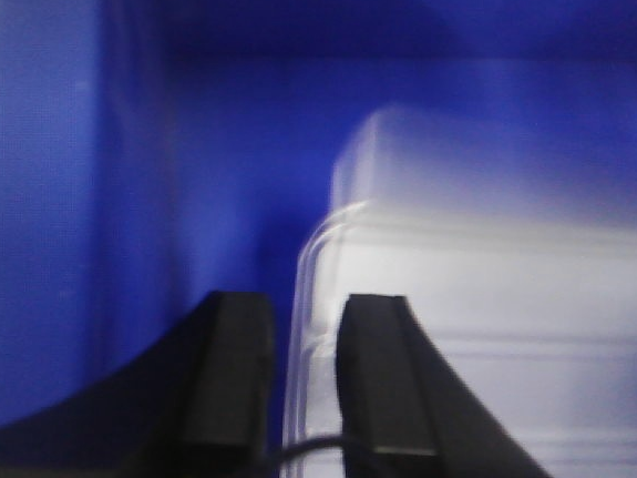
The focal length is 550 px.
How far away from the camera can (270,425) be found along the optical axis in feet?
0.782

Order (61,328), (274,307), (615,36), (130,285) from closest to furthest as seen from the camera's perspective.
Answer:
(61,328) < (130,285) < (274,307) < (615,36)

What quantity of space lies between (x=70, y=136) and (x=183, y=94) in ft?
0.561

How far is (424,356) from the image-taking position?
0.090 m

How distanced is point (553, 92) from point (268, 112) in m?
0.175

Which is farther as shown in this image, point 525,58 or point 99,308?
point 525,58

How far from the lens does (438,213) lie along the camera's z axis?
28.4 cm

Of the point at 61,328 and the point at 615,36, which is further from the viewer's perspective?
the point at 615,36

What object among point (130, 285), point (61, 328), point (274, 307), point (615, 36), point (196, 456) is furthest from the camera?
point (615, 36)

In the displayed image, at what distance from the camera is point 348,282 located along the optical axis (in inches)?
10.19

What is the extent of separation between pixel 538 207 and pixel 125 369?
10.55 inches

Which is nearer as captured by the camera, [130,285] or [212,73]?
[130,285]

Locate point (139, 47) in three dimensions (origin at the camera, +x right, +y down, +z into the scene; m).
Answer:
(-0.072, -0.077, 0.214)

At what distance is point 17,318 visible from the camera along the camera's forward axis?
125 millimetres

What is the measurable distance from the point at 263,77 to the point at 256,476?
0.275 m

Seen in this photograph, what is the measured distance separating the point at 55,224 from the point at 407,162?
0.693 ft

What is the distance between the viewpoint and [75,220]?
135 mm

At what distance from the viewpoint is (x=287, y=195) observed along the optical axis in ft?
0.950

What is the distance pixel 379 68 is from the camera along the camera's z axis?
0.324 m

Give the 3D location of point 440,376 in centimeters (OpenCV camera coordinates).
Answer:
(1.8, 2.1, 8.5)

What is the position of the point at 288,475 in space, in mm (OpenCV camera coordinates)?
(-13, 99, 235)

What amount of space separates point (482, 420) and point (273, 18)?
26.1cm

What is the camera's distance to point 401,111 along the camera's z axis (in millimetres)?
316
